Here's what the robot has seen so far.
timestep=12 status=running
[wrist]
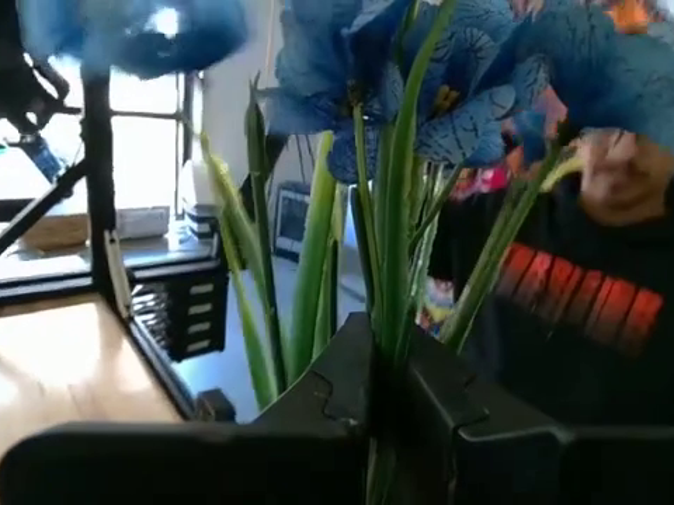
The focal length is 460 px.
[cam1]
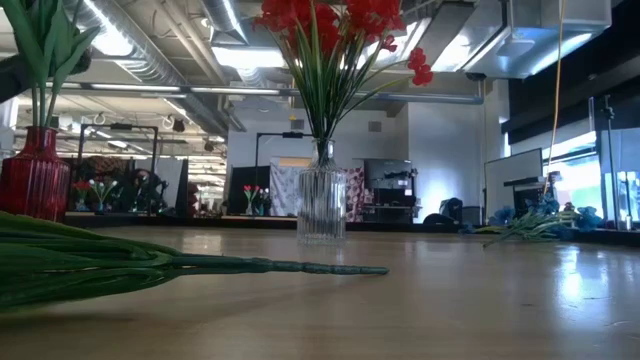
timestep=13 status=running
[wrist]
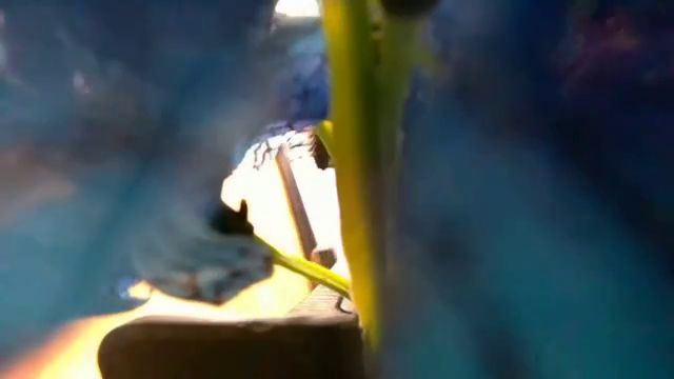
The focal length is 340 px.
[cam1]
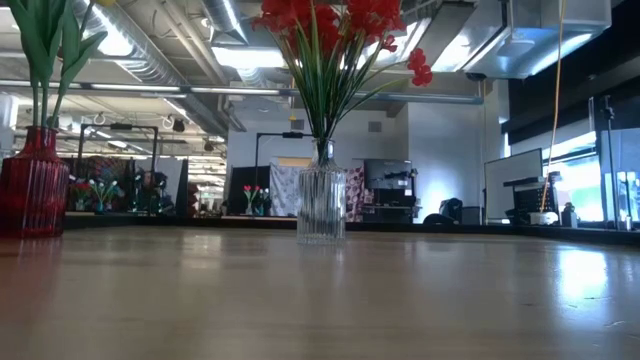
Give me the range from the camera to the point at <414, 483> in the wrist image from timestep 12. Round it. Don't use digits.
Eight centimetres
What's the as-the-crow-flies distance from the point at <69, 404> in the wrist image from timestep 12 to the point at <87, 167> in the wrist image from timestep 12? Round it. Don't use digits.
Thirty-six centimetres
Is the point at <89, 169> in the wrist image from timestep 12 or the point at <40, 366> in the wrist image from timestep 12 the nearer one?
The point at <40, 366> in the wrist image from timestep 12
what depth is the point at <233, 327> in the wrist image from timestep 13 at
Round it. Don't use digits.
Four centimetres
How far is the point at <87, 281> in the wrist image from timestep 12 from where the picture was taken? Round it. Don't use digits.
Seventy-eight centimetres
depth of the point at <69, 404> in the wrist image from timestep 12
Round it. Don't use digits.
Fifty-two centimetres
